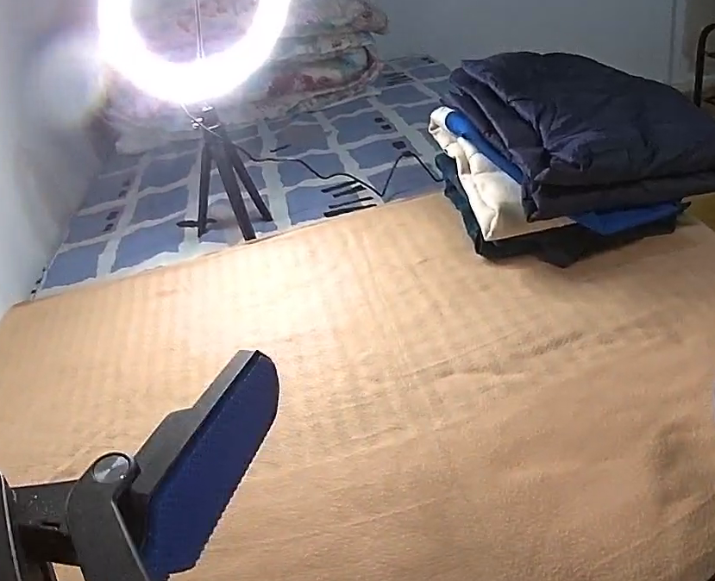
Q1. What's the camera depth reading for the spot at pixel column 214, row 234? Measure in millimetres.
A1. 818 mm.

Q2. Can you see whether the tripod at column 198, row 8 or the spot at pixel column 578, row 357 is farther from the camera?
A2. The tripod at column 198, row 8.

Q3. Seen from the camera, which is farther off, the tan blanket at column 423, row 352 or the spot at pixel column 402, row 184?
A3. The spot at pixel column 402, row 184.

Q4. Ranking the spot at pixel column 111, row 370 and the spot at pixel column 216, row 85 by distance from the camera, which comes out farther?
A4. The spot at pixel column 216, row 85.

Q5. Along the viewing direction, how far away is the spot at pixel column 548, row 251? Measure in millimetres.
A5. 597 mm.

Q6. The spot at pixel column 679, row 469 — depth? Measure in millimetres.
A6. 344 mm.

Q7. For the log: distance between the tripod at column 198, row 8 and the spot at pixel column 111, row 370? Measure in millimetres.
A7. 469 mm.

